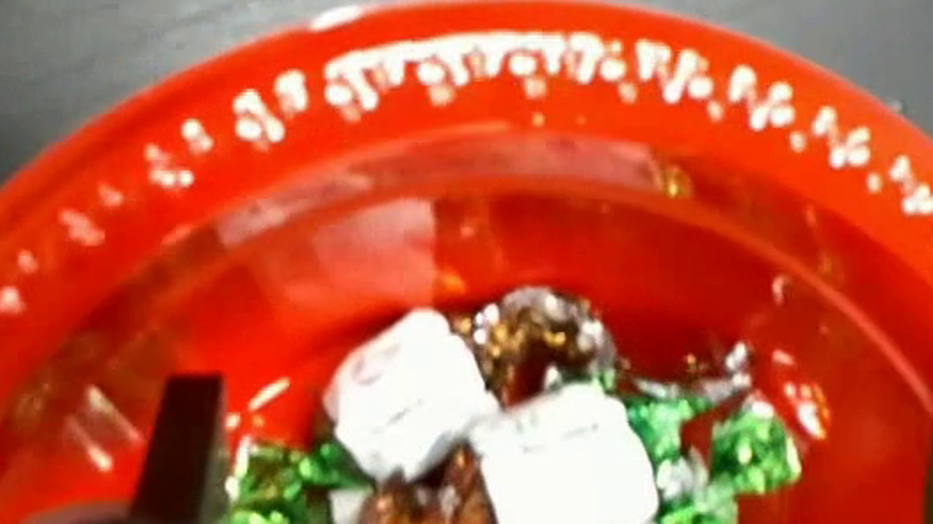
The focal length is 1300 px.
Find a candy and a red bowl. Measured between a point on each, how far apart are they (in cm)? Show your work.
Candy: at (409, 396), depth ≈ 18.1 cm
Red bowl: at (455, 148), depth ≈ 14.6 cm
Offset across the image ≈ 3.1 cm
Depth offset = 18.1 − 14.6 = 3.5 cm
Total distance = √(offset across the image² + depth offset²) = √(3.1² + 3.5²) = 4.7 cm
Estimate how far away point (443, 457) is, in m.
0.18
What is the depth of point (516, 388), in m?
0.19
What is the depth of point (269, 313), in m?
0.17
